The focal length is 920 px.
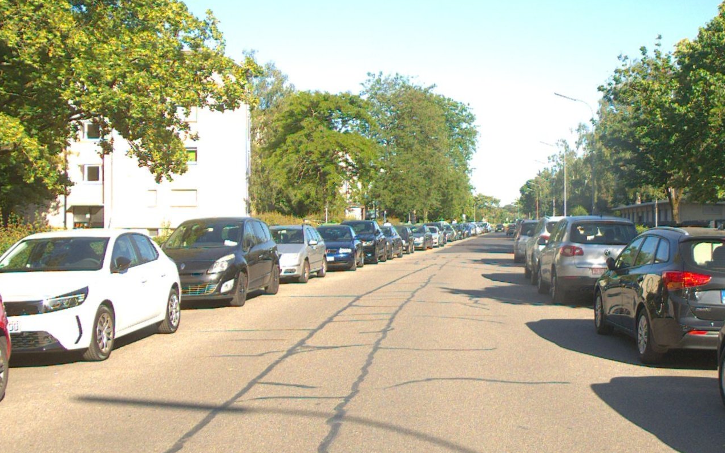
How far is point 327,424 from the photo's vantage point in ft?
23.4

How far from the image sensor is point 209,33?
25002 millimetres

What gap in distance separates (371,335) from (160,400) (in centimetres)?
457

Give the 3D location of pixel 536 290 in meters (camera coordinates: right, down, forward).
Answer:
(4.07, 1.43, 21.34)

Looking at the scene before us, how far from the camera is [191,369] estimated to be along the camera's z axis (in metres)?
10.4

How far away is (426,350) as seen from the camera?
11.3m

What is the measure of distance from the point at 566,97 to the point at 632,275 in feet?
149

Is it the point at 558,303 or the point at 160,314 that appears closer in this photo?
the point at 160,314

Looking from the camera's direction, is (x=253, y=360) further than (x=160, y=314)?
No

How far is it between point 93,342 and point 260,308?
7.17m

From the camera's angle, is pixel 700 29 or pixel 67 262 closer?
pixel 67 262

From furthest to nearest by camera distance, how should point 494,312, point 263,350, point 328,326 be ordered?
point 494,312, point 328,326, point 263,350

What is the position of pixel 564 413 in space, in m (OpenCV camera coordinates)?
(1.67, 1.48, 7.55)

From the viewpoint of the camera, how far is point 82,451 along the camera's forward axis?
6.71 m

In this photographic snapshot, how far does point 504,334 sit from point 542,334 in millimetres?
638

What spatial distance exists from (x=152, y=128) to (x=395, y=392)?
19662 millimetres

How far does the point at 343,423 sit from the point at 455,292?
43.8 ft

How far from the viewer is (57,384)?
31.6ft

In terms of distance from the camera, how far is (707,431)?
689 centimetres

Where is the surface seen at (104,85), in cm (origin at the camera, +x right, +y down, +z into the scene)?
(-695, -363, 2553)

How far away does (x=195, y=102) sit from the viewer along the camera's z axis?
83.0ft

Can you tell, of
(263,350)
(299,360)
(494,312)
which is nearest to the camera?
(299,360)

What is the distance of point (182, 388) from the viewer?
9.08 metres
